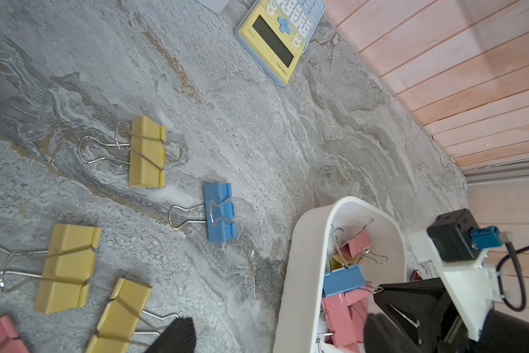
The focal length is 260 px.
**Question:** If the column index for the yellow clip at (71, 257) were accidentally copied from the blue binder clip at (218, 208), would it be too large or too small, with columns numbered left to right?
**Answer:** too large

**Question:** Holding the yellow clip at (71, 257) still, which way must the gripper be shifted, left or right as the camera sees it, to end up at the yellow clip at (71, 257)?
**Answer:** left

